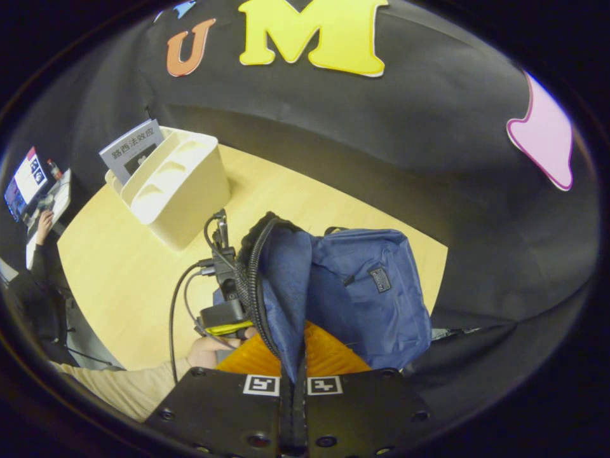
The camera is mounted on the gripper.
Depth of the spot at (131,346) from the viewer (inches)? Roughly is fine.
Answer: 11 in
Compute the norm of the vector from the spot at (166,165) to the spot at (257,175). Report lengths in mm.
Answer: 242 mm
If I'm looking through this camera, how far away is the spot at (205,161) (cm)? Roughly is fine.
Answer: 34 cm
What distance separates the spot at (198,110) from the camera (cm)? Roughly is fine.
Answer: 50 cm
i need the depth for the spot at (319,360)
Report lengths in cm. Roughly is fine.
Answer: 8 cm
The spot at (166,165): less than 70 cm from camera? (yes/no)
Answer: Yes
